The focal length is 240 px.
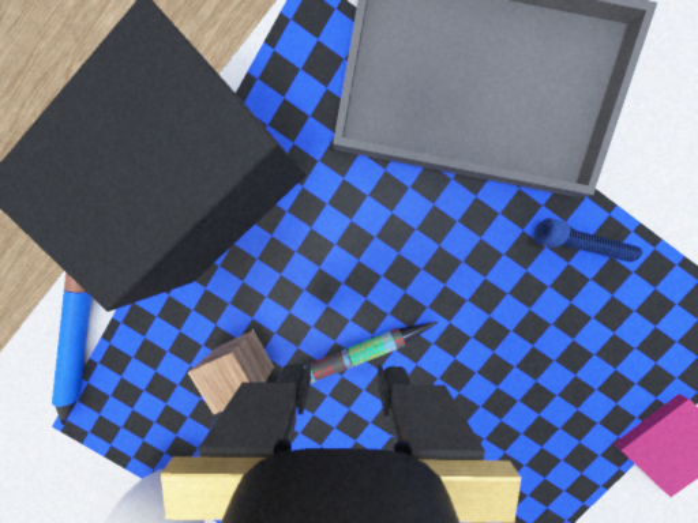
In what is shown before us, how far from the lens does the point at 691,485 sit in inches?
8.02

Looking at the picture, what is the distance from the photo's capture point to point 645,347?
0.186 meters

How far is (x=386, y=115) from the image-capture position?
0.540 feet

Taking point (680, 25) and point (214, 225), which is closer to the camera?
point (214, 225)

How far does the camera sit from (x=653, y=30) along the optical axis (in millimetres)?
157

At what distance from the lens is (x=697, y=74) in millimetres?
160

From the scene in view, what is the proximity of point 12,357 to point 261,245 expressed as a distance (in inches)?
9.32

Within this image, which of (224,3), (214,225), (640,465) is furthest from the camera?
(224,3)

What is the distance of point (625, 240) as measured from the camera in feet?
0.575

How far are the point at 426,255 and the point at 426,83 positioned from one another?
11.6 centimetres

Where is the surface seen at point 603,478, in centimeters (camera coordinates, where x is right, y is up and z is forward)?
(21.5, -18.4, 20.4)

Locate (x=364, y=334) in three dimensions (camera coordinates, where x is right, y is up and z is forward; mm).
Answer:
(12, -58, 191)

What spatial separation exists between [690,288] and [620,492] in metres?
0.182

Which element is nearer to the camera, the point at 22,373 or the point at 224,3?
the point at 22,373

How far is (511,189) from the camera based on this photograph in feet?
0.565

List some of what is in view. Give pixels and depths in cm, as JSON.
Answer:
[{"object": "bolt", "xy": [582, 241], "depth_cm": 16.2}, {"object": "tray", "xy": [492, 86], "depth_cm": 16.0}, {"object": "tile", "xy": [665, 446], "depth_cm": 19.1}, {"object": "box", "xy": [143, 166], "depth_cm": 11.1}, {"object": "block", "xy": [231, 369], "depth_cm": 16.0}, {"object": "marker", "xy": [364, 352], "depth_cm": 17.9}]

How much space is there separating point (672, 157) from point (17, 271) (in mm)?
1908

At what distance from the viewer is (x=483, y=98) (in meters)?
0.161
